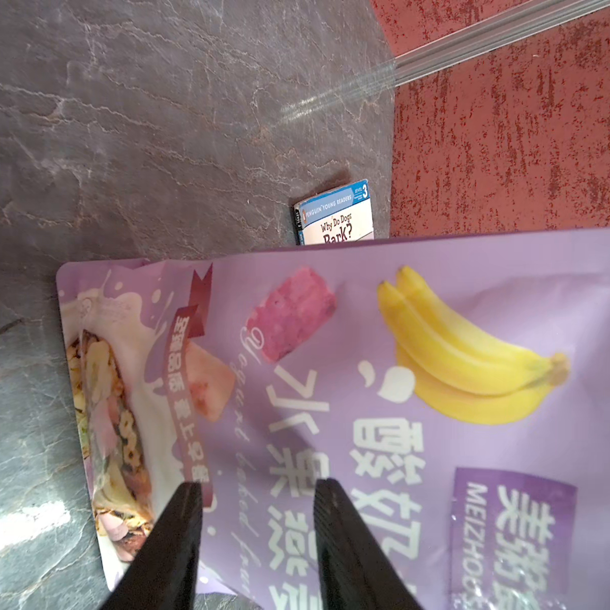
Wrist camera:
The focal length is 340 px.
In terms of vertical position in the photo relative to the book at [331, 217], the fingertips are further down.
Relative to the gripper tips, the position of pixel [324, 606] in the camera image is lower.
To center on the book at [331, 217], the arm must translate right.
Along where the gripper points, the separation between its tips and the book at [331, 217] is 0.32 metres.
